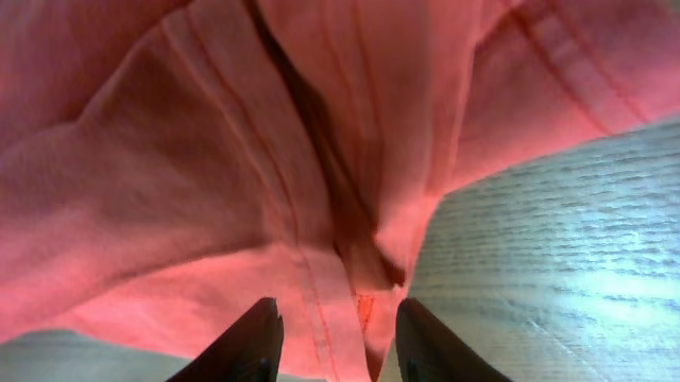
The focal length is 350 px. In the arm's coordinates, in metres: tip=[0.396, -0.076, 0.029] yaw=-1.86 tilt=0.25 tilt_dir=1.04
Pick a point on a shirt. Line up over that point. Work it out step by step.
Shirt: at (318, 202)
Spot straight below the gripper: (359, 255)
Gap right in the image ≈ -0.015 m
Gap up in the image ≈ 0.019 m
Image right, in the arm's axes = (cos(yaw), sin(yaw)) = (cos(-1.86), sin(-1.86)) = (-0.285, -0.958)
Image up, in the arm's axes = (-sin(yaw), cos(yaw)) = (0.958, -0.285)
Move = gap right * image right + gap up * image up = -0.015 * (-0.285, -0.958) + 0.019 * (0.958, -0.285) = (0.022, 0.009) m
New position = tip + move = (0.396, -0.076) + (0.022, 0.009) = (0.418, -0.067) m
Distance to move = sqrt(0.022^2 + 0.009^2) = 0.024 m
Lined up before moving (within 0.02 m)? 0.024 >= 0.02, so no
